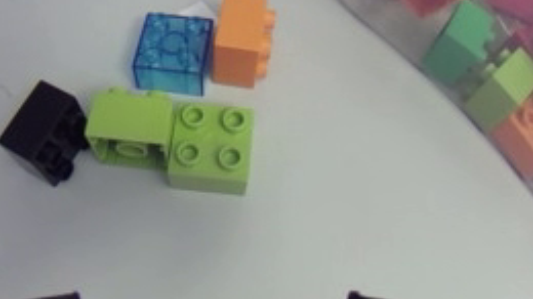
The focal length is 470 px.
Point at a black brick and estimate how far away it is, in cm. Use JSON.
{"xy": [42, 132], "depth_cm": 17.1}
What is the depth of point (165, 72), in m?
0.196
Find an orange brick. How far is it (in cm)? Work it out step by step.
Pixel: (242, 39)
Edge pixels: (214, 36), (271, 42)
Apparent size = √((271 - 214)² + (42 - 36)²) = 57 px
Physical size ≈ 2.4 cm
Depth = focal length · physical size / apparent size = 470 · 2.4 / 57 = 19.8 cm
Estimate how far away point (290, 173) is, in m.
0.200
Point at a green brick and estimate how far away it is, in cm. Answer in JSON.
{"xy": [183, 142], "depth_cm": 18.1}
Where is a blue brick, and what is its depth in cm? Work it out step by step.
Pixel: (171, 52)
Edge pixels: (134, 50), (210, 57)
Apparent size = √((210 - 134)² + (57 - 50)²) = 76 px
Physical size ≈ 3.4 cm
Depth = focal length · physical size / apparent size = 470 · 3.4 / 76 = 21.0 cm
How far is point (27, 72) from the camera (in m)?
0.214
